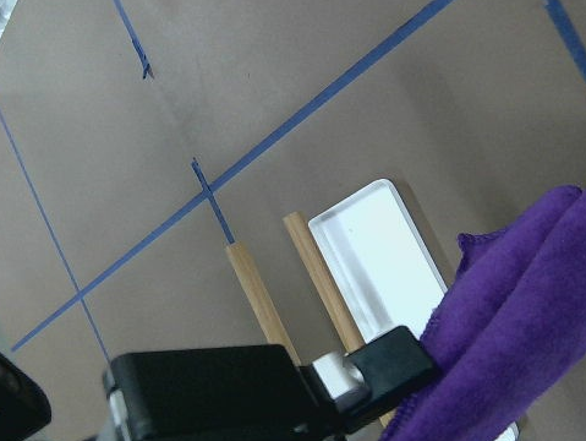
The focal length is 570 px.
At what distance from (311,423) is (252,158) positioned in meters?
0.45

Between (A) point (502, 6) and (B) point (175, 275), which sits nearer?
(A) point (502, 6)

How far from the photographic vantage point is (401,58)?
1.466 ft

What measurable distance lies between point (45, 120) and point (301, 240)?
0.61m

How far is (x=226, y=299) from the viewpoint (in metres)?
0.68

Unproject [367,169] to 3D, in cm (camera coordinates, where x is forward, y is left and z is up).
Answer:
(49.7, -6.6, 4.5)

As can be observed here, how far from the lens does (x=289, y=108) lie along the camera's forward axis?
541 mm

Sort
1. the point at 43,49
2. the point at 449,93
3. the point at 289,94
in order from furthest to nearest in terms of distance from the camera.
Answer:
the point at 43,49 → the point at 289,94 → the point at 449,93

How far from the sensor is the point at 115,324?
89.3 cm

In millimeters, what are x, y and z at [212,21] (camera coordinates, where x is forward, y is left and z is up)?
(582, 82, 203)

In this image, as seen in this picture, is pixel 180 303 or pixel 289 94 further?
pixel 180 303

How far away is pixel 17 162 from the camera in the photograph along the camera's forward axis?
38.71 inches

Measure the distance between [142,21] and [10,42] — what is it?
1.175ft

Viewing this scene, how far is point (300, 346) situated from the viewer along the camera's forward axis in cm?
61.8

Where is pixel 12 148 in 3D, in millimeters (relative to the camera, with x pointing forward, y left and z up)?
(985, 475, 122)

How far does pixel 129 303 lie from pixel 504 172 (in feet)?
2.01

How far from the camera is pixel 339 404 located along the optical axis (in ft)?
0.58

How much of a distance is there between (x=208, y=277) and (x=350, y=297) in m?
0.22

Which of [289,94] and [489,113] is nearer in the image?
[489,113]

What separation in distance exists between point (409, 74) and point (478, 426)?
319 mm

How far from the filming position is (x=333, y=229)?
54.0 cm

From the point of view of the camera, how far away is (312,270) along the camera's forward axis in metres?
0.43

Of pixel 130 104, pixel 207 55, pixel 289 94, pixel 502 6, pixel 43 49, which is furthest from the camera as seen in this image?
pixel 43 49
